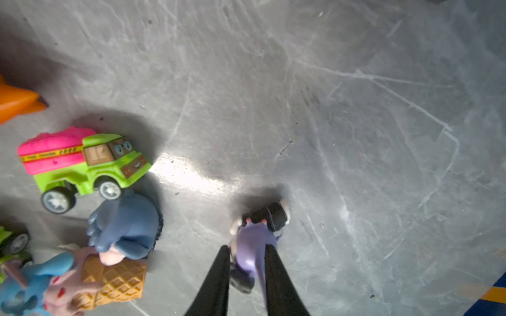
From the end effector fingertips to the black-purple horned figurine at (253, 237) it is 0.7 in.
